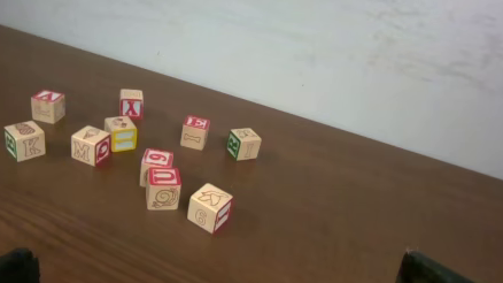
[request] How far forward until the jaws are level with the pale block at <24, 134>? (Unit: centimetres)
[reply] 28.0 centimetres
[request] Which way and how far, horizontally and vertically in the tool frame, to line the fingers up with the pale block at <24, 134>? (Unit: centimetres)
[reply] Left by 20.3 centimetres, then down by 9.2 centimetres
